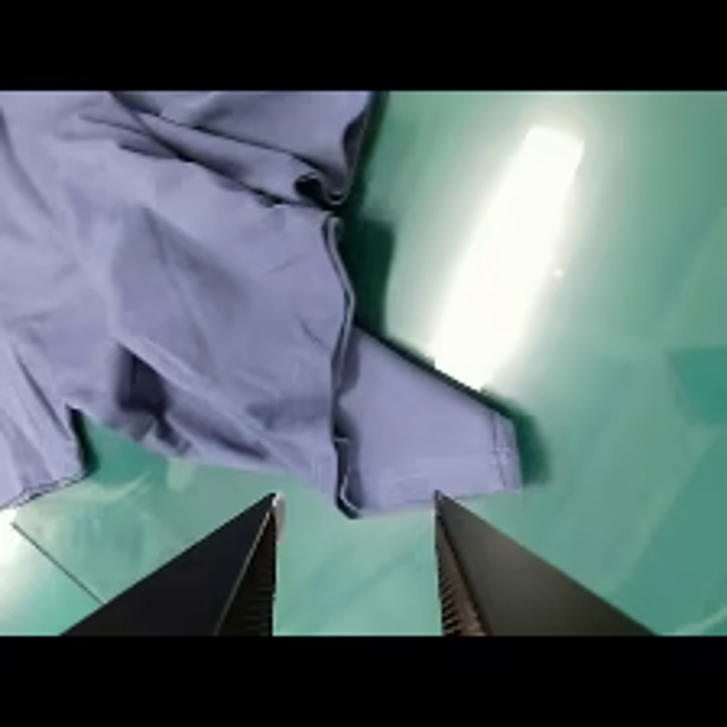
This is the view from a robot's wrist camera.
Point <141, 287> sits 403 millimeters from the camera.
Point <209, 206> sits 373 millimeters from the camera.
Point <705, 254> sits 292 millimeters from the camera.
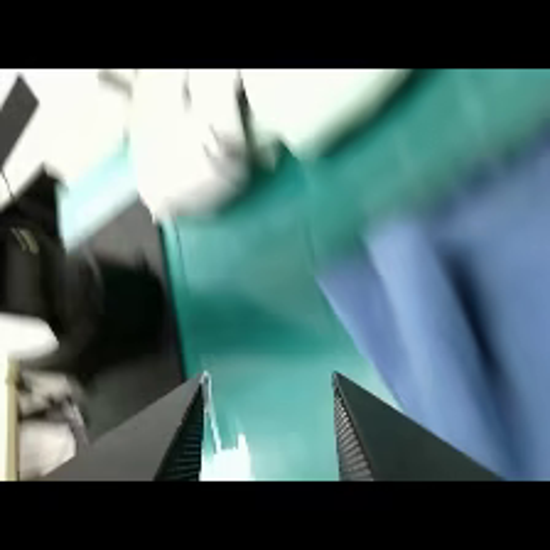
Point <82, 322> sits 503 millimeters from the camera.
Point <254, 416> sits 424 millimeters from the camera.
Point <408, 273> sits 347 millimeters from the camera.
